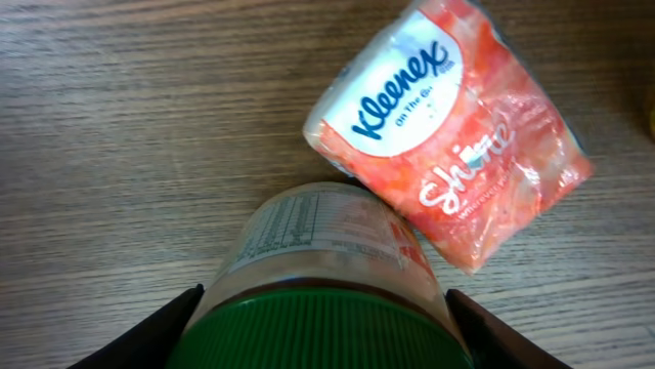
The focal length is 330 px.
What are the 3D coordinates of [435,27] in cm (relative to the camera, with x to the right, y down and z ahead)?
(2.8, -4.0, 8.3)

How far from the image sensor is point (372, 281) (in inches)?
2.68

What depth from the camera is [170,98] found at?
0.356 feet

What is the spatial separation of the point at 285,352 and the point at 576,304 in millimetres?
159

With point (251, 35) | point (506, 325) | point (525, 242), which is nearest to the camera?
point (506, 325)

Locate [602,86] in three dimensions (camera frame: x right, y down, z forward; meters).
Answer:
(0.100, -0.035, 0.118)

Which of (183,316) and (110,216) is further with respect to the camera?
(110,216)

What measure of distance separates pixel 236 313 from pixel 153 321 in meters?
0.023

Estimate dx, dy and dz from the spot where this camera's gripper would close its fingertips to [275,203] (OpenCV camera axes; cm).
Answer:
(-1.6, -2.8, 1.8)

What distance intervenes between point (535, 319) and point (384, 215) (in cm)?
10.9

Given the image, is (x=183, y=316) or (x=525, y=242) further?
(x=525, y=242)

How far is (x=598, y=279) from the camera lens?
0.483 feet

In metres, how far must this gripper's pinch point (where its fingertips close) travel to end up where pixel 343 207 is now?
0.029

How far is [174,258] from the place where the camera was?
0.418 ft

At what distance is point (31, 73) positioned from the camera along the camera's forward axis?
10.3cm

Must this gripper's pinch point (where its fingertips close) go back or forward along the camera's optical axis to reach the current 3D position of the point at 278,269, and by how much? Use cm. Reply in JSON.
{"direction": "back", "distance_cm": 2.4}

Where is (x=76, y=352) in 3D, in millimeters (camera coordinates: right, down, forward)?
(-104, 70, 138)

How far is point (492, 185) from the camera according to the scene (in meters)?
0.096

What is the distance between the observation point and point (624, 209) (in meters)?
0.136

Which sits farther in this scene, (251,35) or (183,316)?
(251,35)

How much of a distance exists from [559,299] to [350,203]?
4.72 inches

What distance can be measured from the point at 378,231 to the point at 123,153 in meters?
0.090

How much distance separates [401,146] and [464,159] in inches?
0.73

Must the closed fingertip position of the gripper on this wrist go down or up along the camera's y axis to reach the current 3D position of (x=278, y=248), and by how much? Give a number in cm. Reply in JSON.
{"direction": "up", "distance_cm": 2.0}

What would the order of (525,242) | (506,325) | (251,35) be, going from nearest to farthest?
1. (506,325)
2. (251,35)
3. (525,242)

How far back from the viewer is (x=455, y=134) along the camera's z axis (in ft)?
0.297

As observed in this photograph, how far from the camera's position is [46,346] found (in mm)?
136
